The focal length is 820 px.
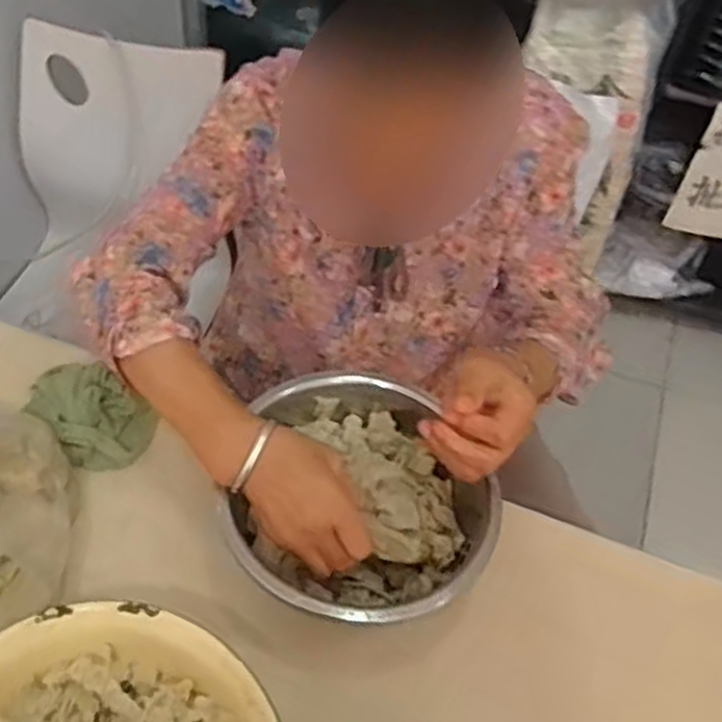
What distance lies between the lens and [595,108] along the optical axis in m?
1.458

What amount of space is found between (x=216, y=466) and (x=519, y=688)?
31.4 cm

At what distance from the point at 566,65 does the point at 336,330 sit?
30.10 inches

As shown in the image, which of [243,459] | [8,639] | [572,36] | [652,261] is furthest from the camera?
[652,261]

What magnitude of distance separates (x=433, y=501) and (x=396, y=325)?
11.99 inches

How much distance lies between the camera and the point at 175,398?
0.690 metres

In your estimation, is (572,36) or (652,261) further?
(652,261)

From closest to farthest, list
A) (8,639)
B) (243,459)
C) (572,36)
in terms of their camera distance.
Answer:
(8,639), (243,459), (572,36)

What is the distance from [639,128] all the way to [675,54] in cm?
12.8

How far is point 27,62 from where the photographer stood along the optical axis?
120.6 centimetres

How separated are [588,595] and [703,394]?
1260 millimetres

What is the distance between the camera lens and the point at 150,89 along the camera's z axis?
1163mm

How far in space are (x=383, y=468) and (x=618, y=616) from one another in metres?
0.230

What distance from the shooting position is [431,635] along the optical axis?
724mm

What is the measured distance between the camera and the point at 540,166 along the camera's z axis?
0.870 m

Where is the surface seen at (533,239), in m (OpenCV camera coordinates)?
(0.177, -0.129, 0.907)

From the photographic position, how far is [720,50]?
1.521 metres

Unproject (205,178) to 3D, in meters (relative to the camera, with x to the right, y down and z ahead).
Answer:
(-0.155, -0.180, 0.792)

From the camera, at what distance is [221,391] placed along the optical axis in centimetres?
67.3

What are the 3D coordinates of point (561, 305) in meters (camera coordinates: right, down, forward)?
(0.204, -0.059, 0.901)

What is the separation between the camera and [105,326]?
2.321 ft

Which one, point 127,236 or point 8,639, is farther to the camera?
point 127,236

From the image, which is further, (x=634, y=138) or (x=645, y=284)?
(x=645, y=284)
